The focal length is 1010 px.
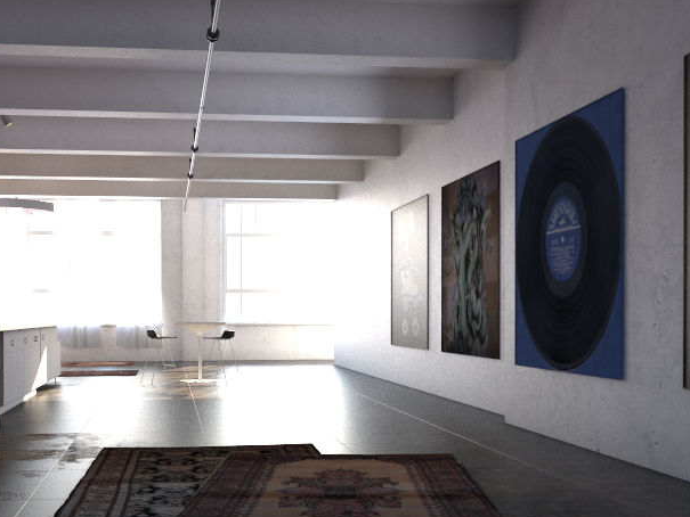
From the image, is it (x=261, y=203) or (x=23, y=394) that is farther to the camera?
(x=261, y=203)

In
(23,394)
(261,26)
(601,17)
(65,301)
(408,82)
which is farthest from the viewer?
(65,301)

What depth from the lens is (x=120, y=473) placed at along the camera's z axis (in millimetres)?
6486

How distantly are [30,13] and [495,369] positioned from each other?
586 cm

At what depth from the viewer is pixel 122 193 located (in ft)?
67.0

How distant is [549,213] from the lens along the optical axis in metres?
8.81

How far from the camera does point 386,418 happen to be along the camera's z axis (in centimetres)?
1023

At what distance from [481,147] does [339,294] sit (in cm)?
968

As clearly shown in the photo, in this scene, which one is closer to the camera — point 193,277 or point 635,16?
point 635,16

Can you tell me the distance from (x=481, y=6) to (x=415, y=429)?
13.2ft

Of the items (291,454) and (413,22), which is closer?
(291,454)

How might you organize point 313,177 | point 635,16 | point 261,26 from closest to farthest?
point 635,16 < point 261,26 < point 313,177

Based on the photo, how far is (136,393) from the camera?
1346 cm

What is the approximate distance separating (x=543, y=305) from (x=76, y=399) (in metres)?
6.42

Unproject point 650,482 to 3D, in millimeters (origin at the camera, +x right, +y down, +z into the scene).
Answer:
(1923, 1411, 6352)

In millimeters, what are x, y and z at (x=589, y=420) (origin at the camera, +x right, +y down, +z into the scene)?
(1909, 1274, 7916)

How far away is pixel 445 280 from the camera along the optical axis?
12.9m

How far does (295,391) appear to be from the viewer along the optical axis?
1389cm

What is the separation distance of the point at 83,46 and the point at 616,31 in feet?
15.0

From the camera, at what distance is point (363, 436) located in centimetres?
868

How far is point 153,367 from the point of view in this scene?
66.5ft

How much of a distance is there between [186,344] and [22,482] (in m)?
16.9

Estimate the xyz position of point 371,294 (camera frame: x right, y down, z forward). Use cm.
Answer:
(45, 63, 1756)
